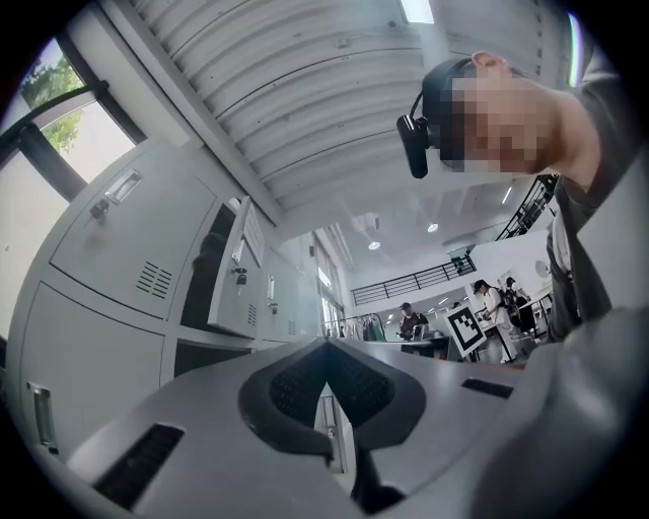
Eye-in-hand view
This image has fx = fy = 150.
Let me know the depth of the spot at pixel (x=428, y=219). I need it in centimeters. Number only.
451.0
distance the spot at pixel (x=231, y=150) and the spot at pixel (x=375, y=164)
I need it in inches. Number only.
54.3
